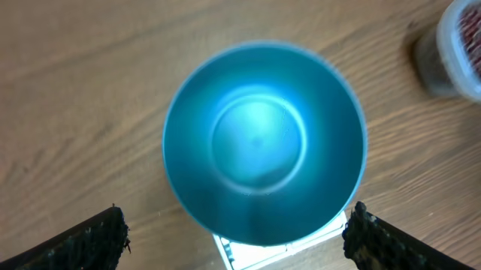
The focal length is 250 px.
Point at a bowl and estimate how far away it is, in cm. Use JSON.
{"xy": [264, 149], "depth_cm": 26.4}
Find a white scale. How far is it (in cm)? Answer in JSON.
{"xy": [244, 257], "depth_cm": 28.3}
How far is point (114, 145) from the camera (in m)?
0.290
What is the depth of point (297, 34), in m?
0.306
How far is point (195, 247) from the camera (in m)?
0.294
